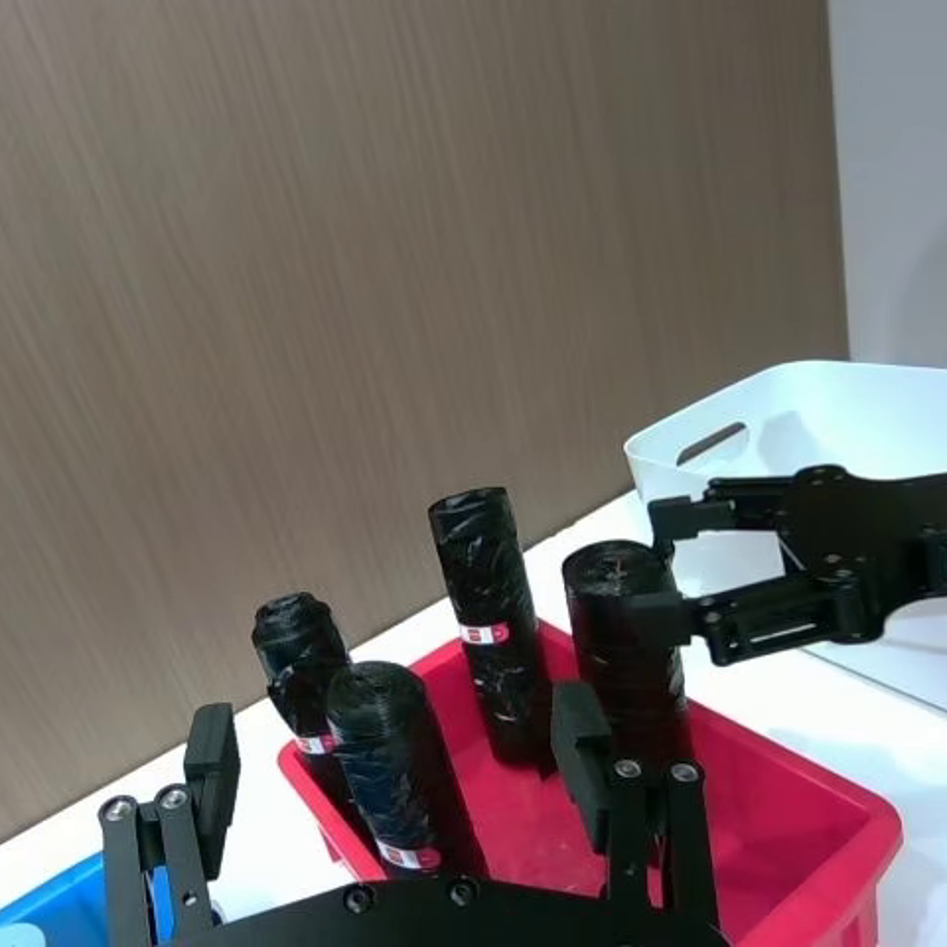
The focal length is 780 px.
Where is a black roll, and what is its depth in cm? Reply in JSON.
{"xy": [391, 750], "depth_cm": 28.7}
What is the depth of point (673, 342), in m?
0.725
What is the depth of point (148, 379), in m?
0.519
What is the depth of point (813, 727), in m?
0.427
